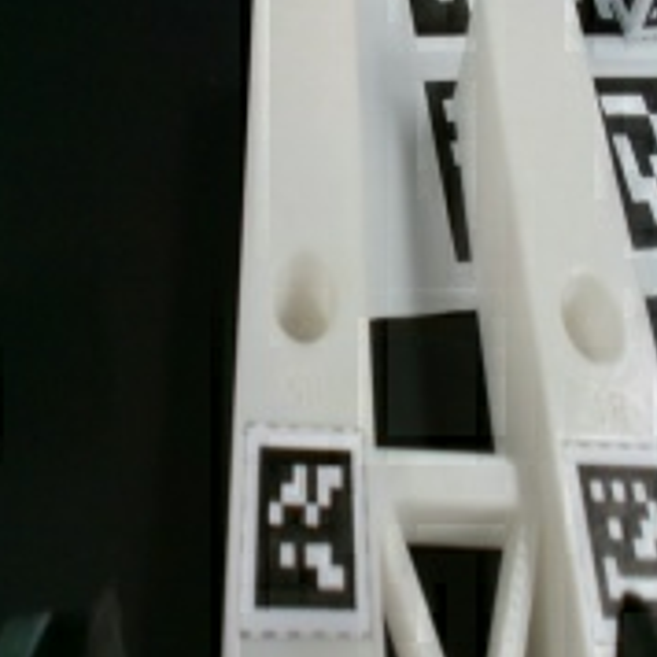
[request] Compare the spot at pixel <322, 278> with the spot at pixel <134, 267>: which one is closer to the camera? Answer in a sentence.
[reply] Pretty sure it's the spot at pixel <322, 278>.
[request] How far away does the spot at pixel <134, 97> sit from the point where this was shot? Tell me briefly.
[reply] 7.7 in or so.
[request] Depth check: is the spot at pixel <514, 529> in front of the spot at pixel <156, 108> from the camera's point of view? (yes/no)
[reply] Yes.
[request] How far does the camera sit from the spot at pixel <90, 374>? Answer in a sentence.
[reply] I'd estimate 6.2 in.
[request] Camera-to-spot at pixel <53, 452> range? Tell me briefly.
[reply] Close to 5.9 in.
